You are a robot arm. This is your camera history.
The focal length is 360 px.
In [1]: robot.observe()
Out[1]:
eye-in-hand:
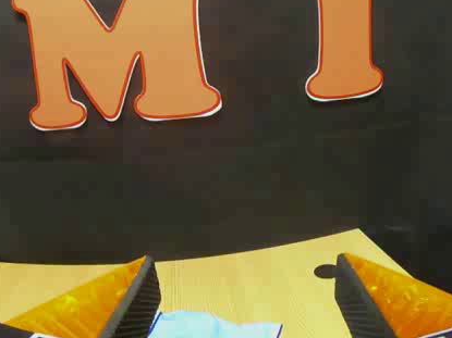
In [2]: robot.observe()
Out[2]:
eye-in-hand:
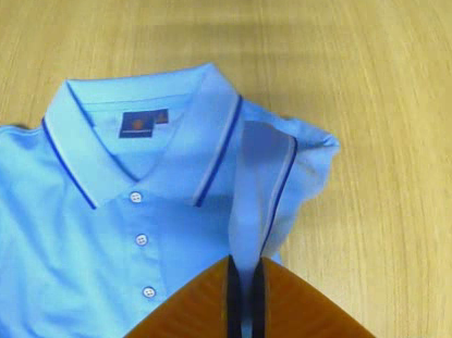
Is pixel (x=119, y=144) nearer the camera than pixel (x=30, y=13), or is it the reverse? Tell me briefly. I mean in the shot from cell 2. The nearer to the camera, of pixel (x=119, y=144) and pixel (x=30, y=13), is pixel (x=119, y=144).
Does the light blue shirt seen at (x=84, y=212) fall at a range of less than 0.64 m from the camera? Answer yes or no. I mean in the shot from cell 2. yes
